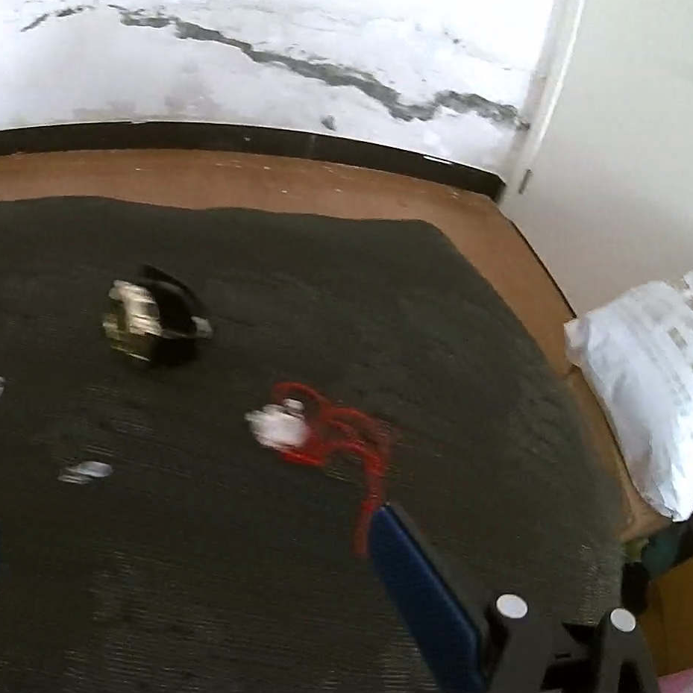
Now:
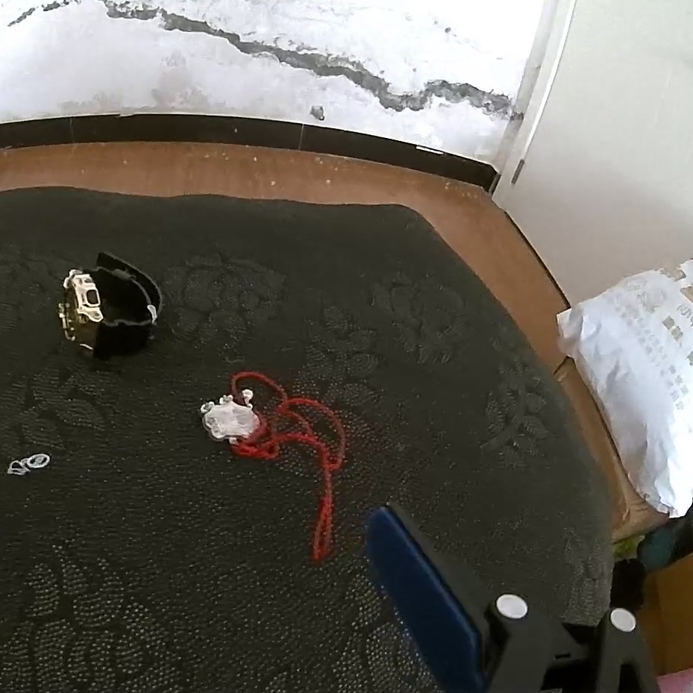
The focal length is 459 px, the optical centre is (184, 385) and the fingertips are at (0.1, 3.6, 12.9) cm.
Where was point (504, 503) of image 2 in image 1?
[525, 506]
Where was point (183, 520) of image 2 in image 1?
[236, 525]
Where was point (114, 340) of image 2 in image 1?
[166, 351]
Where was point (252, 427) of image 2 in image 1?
[299, 436]
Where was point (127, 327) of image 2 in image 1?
[182, 339]
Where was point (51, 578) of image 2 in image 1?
[111, 583]
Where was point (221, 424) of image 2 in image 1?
[269, 432]
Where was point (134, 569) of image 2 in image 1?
[192, 573]
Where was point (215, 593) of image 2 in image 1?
[270, 593]
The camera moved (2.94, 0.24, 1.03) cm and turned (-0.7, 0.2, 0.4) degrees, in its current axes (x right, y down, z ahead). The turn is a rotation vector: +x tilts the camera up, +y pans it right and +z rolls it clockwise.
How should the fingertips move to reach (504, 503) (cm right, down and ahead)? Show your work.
In image 1: (525, 506)
Lens distortion: too large to triangulate
Depth by eye ≈ 23.5 cm
Right of the camera ≈ 20.6 cm
Down from the camera ≈ 7.6 cm
From the fingertips = (right, down, depth) − fingertips = (20.6, 7.6, 23.5) − (0.1, 3.6, 12.9) = (20.5, 4.0, 10.6) cm
Between the fingers? no
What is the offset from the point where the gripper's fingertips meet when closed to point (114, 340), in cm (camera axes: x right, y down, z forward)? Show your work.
In image 1: (166, 351)
Lens distortion: small
With the camera's turn undone = (166, 351) rotated by (0.7, -0.2, -0.4) degrees = (164, 345)
Shift in x = 164 − 114 = 50 px
Pixels from centre = 164 − 184 = -20 px
Depth = (focal length × move right − pixels from centre × move ahead) ÷ shift = (459 × 2.94 − (-20) × 1.03) ÷ 50 = (1349.46 − (-20.6)) ÷ 50 = 1370.06 ÷ 50 = 27.4 cm
Right of the camera = (x − centre x) × depth ÷ focal length = (114 − 184) × 27.4 ÷ 459 = -4.2 cm
Down from the camera = (y − centre y) × depth ÷ focal length = (340 − 385) × 27.4 ÷ 459 = -2.7 cm
From the fingertips = (right, down, depth) − fingertips = (-4.2, -2.7, 27.4) − (0.1, 3.6, 12.9) = (-4.3, -6.3, 14.5) cm
Between the fingers? no
